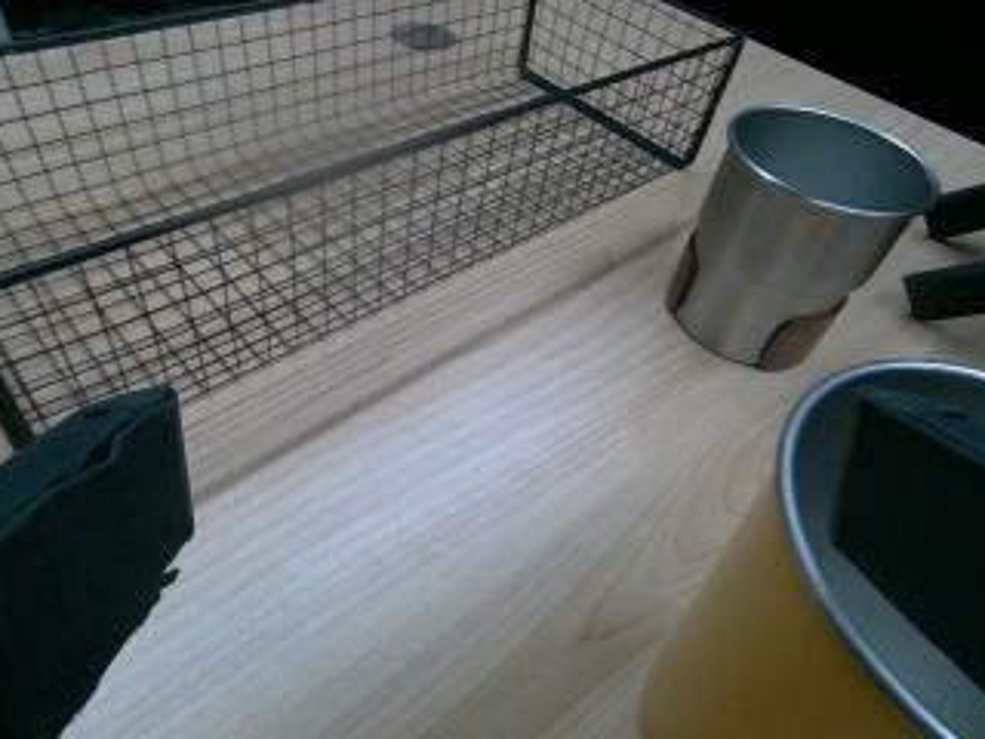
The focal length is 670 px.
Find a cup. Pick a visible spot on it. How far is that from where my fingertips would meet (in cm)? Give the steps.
Where the fingertips would meet: pixel (504, 407), depth: about 11.2 cm
Cup: pixel (777, 272), depth: about 25.4 cm
Ahead = object depth - fingertip depth = 25.4 - 11.2 = 14.2 cm
Right of the fingertips: about 11.8 cm
Down from the fingertips: about -4.3 cm
Total distance = sqrt(ahead^2 + right^2 + down^2) = sqrt(14.2^2 + 11.8^2 + (-4.3)^2) = 19.0 cm
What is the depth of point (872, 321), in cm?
31.8
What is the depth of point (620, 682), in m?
0.196
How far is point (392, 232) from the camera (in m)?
0.324
